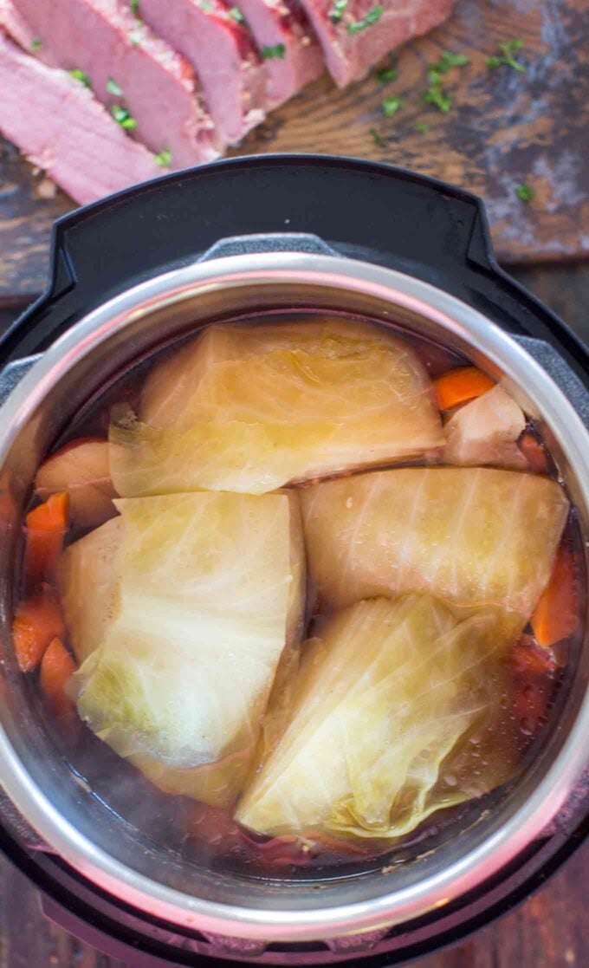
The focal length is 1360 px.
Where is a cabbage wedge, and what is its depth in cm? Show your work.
Location: (275, 408)
Edges: (110, 438), (430, 382)
Size in pixels = sqrt((430 - 110)**2 + (438 - 382)**2) = 325 px
Actual size ~ 11.8 cm
Distance = focal length * actual size / size in pixels = 1360 * 11.8 / 325 = 49.4 cm
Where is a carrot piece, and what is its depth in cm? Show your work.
Location: (558, 601)
Edges: (546, 646), (570, 551)
Size in pixels = sqrt((570 - 546)**2 + (646 - 551)**2) = 98 px
Actual size ~ 3.6 cm
Distance = focal length * actual size / size in pixels = 1360 * 3.6 / 98 = 50.0 cm
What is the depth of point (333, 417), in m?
0.494
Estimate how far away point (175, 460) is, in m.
0.495
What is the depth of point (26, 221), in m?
0.620
